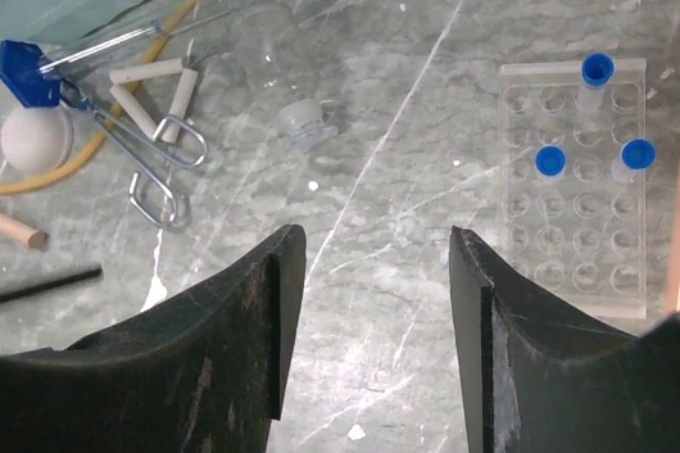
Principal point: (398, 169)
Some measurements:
(1) Taking the point where the gripper's fingers meet when closed as the origin, give the x, y, z location of the bottle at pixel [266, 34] in centimeters along the camera axes, x right, y down, z forward.
Solution: (-8.7, -11.3, 23.8)
